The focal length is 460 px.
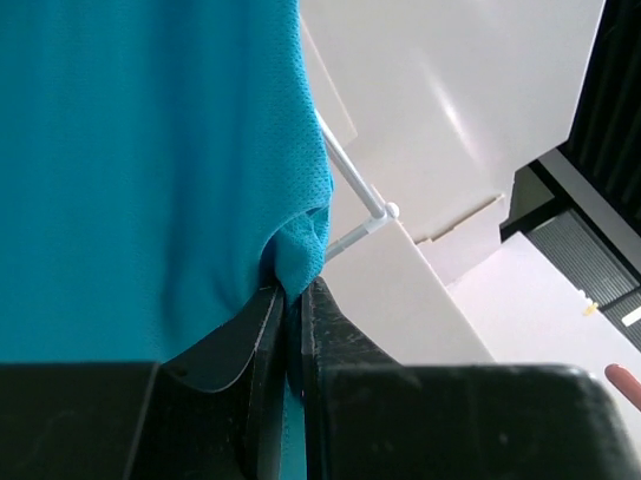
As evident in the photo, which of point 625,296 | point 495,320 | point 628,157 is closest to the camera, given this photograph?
point 495,320

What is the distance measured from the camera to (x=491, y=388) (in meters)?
0.033

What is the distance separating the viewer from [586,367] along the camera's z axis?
1833mm

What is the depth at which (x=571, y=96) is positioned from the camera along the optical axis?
1.361 m

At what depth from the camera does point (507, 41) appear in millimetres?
1026

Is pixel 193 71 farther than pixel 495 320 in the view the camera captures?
No

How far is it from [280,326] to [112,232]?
8.8 cm

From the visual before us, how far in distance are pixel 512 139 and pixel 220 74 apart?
143.0 cm

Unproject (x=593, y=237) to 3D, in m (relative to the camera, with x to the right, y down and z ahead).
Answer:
(2.151, -0.019, 3.652)

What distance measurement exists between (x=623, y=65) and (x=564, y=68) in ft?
5.928

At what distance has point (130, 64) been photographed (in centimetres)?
16.0

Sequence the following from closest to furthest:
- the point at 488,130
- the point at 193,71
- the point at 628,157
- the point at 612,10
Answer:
the point at 193,71
the point at 488,130
the point at 612,10
the point at 628,157

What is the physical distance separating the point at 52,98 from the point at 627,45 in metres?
3.054

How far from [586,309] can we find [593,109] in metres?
1.820

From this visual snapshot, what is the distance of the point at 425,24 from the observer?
87.4cm

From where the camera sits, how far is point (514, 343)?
6.424 feet

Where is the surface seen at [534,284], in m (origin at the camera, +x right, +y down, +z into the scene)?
(0.935, 0.196, 2.032)

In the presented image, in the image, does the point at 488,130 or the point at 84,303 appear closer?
the point at 84,303

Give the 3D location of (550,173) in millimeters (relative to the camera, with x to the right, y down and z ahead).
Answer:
(1954, -561, 3924)

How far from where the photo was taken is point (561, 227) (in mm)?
3760

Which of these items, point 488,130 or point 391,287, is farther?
point 488,130

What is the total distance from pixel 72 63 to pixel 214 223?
0.079m

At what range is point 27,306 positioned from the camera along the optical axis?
0.168m
